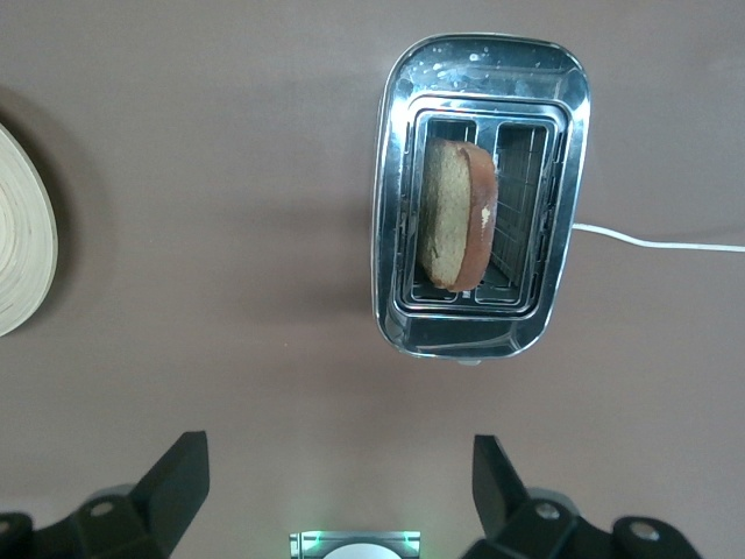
the toaster near <510, 96> width estimate ... 0.154 metres.
longest side of the toaster near <510, 96> ... 0.246 metres.
